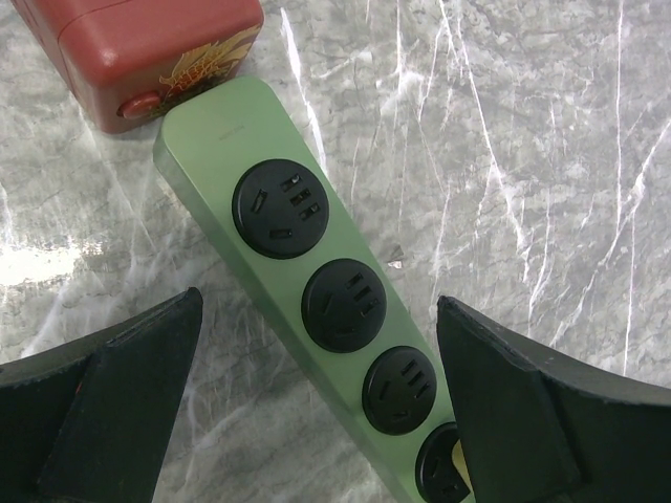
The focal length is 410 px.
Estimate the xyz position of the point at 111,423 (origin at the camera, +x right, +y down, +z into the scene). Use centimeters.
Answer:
(-5.0, 3.8, 9.0)

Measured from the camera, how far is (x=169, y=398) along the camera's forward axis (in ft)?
0.40

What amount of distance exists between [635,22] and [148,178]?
374mm

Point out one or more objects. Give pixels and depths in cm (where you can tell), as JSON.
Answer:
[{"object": "red box", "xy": [135, 52], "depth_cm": 10.6}, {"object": "yellow plug", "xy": [458, 461]}]

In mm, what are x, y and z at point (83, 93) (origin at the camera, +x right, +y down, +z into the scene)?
(-75, -48, 122)

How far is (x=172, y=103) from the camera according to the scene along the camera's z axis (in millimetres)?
146

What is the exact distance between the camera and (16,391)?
0.06 metres

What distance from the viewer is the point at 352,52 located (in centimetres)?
20.0

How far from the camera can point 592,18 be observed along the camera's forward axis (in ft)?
0.95

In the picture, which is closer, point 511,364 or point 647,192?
point 511,364

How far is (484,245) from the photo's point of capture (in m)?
0.23

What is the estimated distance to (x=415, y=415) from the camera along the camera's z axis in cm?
17.1

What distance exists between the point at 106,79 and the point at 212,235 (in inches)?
2.60

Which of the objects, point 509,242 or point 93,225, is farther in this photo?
point 509,242

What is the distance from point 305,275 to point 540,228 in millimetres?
176

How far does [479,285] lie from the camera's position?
0.762ft

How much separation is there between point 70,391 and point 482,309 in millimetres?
206

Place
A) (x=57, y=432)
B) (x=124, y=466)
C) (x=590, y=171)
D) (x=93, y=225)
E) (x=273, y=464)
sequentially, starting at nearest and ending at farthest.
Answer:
(x=57, y=432) < (x=124, y=466) < (x=93, y=225) < (x=273, y=464) < (x=590, y=171)
